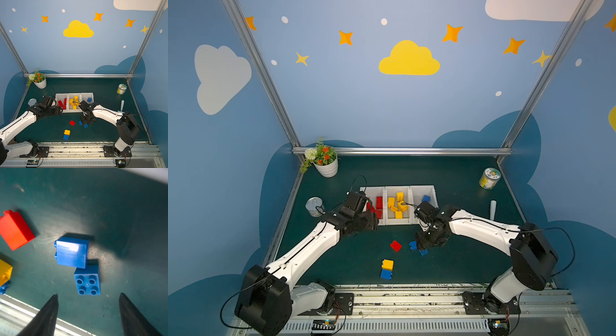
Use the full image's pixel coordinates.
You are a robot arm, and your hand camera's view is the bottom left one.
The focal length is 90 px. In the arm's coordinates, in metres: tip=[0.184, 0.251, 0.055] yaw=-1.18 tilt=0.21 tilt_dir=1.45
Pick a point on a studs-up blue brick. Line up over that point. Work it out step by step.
Studs-up blue brick: pixel (87, 280)
Where the gripper would land: (88, 281)
Error right in the picture ≈ -0.002 m
Error up in the picture ≈ 0.000 m
Picture right, in the arm's axes = (cos(yaw), sin(yaw)) = (cos(-1.18), sin(-1.18)) = (0.381, -0.925)
Picture up, in the arm's axes = (-sin(yaw), cos(yaw)) = (0.925, 0.381)
Move = error right * picture right + error up * picture up = -0.002 * (0.381, -0.925) + 0.000 * (0.925, 0.381) = (-0.001, 0.002) m
Goal = tip + move = (0.184, 0.251) + (-0.001, 0.002) = (0.183, 0.253) m
Distance to move = sqrt((-0.001)^2 + 0.002^2) = 0.002 m
Lined up to begin with (within 0.02 m)? 0.002 < 0.02, so yes
